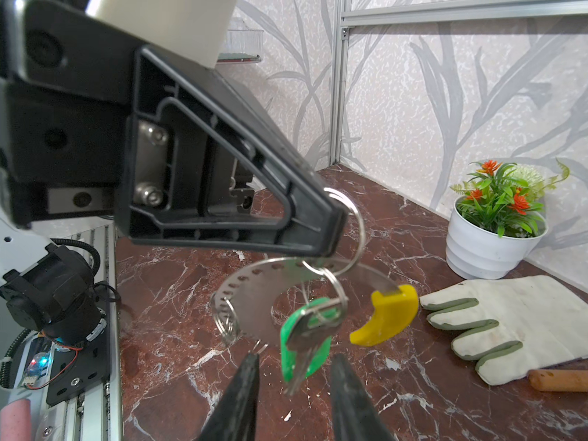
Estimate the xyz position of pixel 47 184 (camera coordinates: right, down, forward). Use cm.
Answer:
(-8.3, -1.1, 8.3)

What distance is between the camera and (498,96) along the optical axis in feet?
1.619

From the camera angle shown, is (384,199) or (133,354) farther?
(384,199)

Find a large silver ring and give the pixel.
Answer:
(354, 232)

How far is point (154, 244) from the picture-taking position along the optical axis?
0.092 meters

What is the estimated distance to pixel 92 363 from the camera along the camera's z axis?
35.6 centimetres

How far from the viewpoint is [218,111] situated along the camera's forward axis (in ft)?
0.240

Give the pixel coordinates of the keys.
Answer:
[306,335]

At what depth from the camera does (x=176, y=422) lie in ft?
1.005

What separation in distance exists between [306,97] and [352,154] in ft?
0.788

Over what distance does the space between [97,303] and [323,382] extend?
0.407m

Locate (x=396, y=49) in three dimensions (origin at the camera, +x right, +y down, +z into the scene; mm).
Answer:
(257, -403, 632)

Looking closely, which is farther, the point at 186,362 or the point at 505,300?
the point at 505,300

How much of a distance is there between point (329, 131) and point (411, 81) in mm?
314

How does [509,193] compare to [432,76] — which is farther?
[432,76]

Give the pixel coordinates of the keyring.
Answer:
[253, 282]

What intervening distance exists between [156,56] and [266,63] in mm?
699

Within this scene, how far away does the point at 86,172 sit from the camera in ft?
0.280

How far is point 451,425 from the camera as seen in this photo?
297 millimetres

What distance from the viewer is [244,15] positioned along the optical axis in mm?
601
